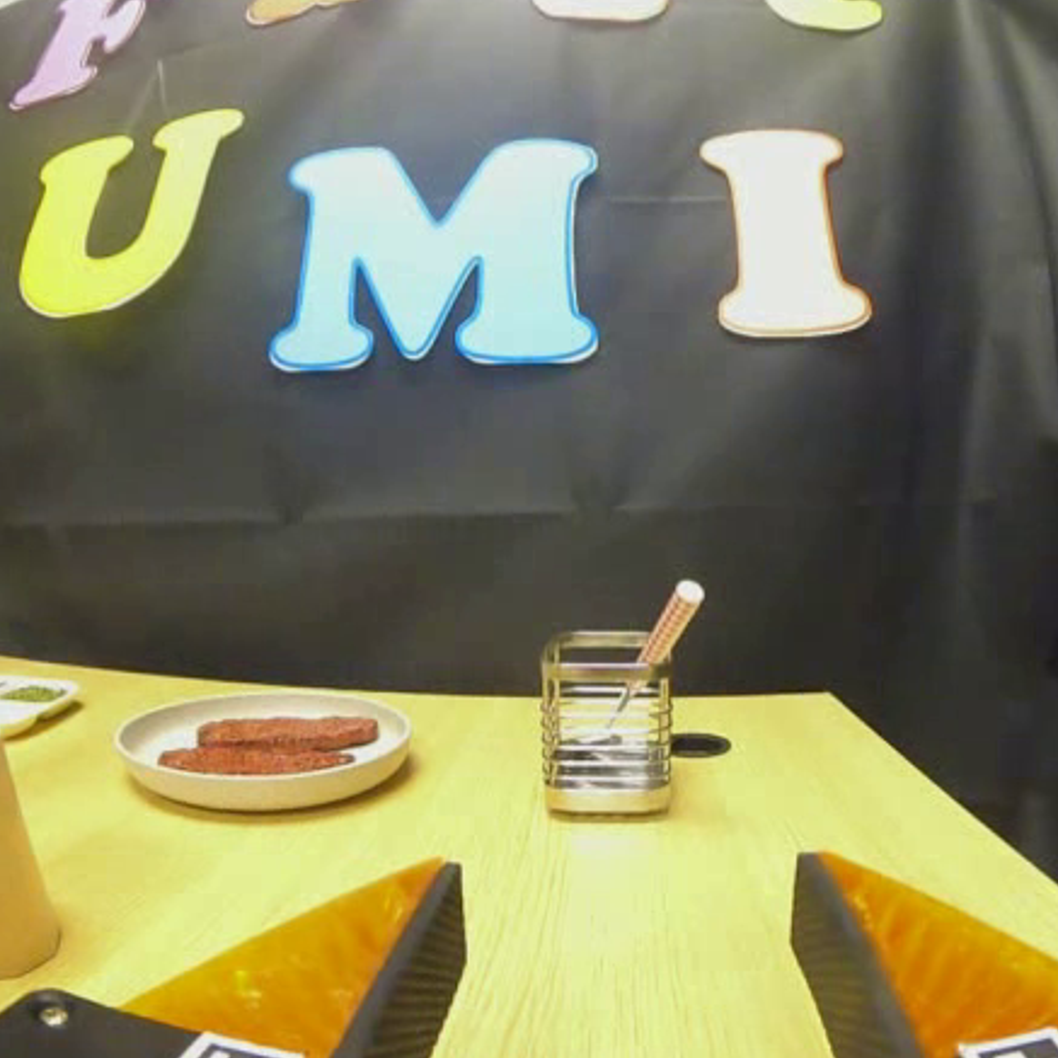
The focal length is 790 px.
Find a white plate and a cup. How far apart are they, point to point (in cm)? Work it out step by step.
White plate: at (163, 727), depth ≈ 48.5 cm
Cup: at (604, 710), depth ≈ 42.8 cm
Difference in the image plane ≈ 32.1 cm
Depth difference = 48.5 − 42.8 = 5.7 cm
Straight-line distance = √(difference in the image plane² + depth difference²) = √(32.1² + 5.7²) = 32.6 cm
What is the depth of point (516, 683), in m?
0.770
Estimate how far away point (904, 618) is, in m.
0.789
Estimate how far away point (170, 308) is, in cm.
73.7
